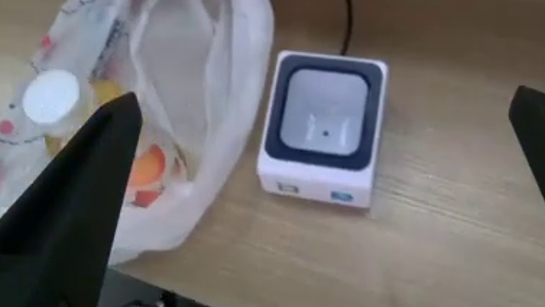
### Give the depth of the bottle cap at pixel (x=51, y=100) relative to the camera. In centimeters, please.
About 28.0cm.

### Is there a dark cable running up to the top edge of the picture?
Yes, there is.

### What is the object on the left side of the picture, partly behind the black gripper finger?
It is a white translucent plastic bag with some items in it.

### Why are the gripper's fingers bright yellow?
They aren't yellow; they're black.

### How far off is the bag at pixel (x=172, y=31) from whoever took this picture in centimeters?
About 48.8cm.

